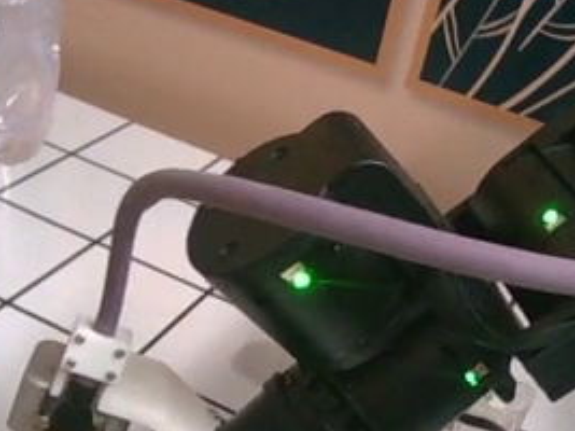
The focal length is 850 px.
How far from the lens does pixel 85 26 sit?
2.952 feet

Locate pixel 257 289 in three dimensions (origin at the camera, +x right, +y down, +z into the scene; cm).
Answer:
(-0.9, 2.3, 25.7)

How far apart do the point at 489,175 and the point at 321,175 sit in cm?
8.5

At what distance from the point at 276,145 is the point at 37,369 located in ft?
0.364

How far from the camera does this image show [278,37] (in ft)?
2.685

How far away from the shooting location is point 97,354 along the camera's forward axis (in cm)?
27.8

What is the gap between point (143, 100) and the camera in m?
0.902

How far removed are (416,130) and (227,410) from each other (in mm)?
369

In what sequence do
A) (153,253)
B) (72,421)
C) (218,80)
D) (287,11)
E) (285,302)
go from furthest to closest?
(218,80) → (287,11) → (153,253) → (72,421) → (285,302)

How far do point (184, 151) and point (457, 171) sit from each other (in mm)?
255

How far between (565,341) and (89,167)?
0.559 metres

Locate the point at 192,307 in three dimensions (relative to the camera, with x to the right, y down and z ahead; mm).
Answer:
(-68, 66, 611)

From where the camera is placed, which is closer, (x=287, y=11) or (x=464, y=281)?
(x=464, y=281)

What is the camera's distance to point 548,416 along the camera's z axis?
0.574 m

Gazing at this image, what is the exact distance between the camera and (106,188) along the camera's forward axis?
73.1 cm

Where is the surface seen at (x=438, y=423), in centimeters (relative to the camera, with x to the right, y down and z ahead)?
(5.4, 7.4, 29.8)

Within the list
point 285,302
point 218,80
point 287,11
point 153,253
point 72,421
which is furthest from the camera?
point 218,80

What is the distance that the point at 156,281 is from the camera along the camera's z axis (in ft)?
2.065

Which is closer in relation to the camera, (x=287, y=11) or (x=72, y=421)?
(x=72, y=421)

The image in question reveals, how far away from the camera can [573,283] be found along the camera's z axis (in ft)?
0.684

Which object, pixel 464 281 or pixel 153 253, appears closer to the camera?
pixel 464 281

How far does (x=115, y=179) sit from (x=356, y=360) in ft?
1.648

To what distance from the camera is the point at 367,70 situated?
0.793 m
